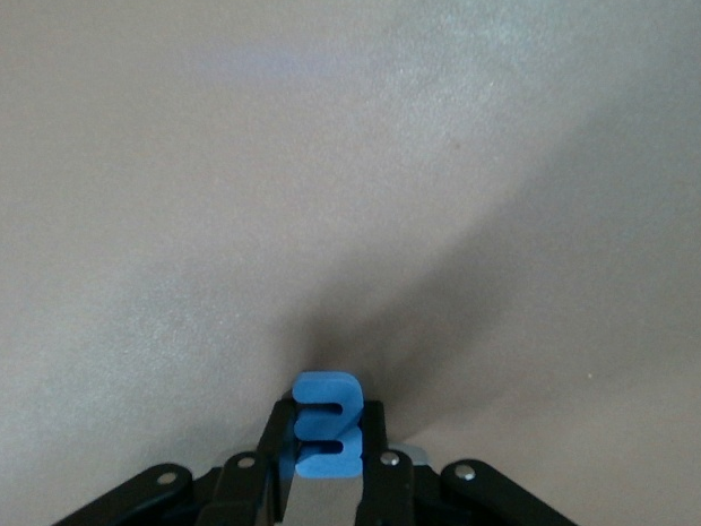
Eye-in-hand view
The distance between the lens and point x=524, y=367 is 15.2 cm.
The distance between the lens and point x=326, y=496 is 16.4 cm.
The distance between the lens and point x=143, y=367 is 16.1 cm.
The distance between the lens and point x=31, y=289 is 15.9 cm.
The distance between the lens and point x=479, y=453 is 15.7 cm.
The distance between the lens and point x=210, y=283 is 15.5 cm.
